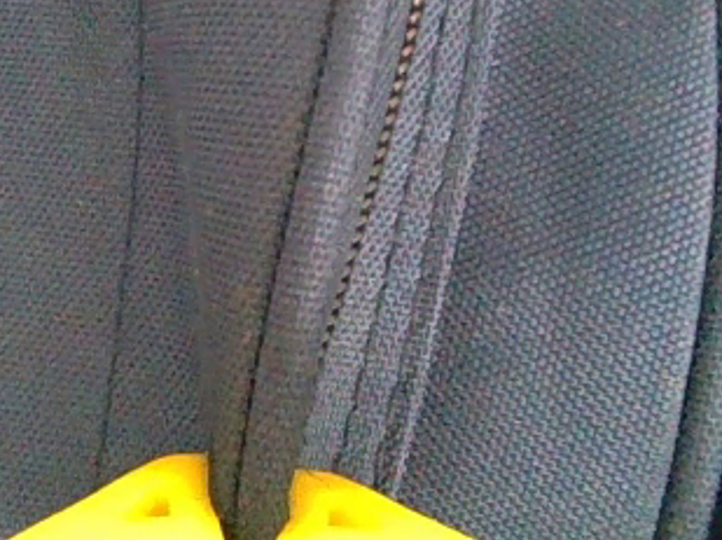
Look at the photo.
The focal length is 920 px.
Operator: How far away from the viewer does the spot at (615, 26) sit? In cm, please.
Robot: 9.9 centimetres.
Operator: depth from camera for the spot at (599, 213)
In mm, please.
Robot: 100 millimetres.
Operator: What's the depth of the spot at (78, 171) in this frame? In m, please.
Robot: 0.102 metres.
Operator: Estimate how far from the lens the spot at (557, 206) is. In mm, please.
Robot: 100 millimetres.
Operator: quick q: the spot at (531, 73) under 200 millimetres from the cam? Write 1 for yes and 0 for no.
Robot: 1
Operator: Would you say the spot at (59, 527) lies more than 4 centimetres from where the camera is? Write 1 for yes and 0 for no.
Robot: 1
